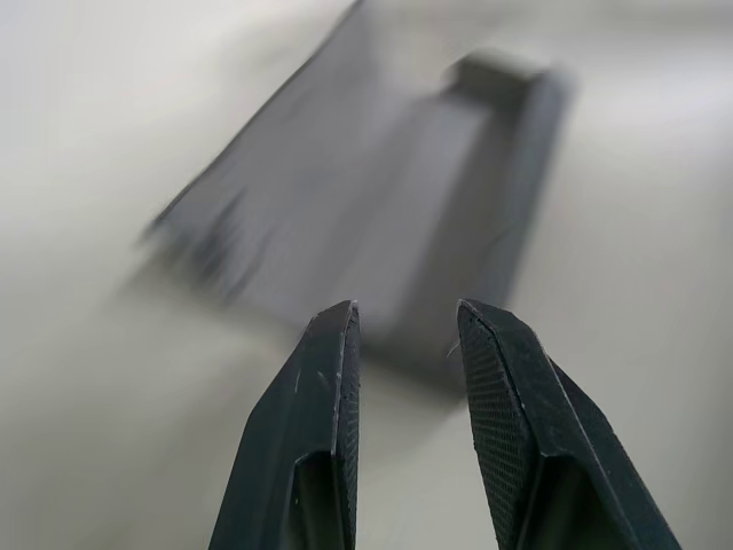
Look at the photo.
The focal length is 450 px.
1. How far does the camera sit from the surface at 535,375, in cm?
About 6.7 cm
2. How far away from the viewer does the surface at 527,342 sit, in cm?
About 7.3 cm
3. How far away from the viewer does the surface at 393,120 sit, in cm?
About 22.2 cm
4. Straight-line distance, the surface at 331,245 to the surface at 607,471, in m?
About 0.132 m
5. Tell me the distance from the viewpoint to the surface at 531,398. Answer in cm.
About 6.4 cm
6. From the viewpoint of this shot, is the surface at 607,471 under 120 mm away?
Yep
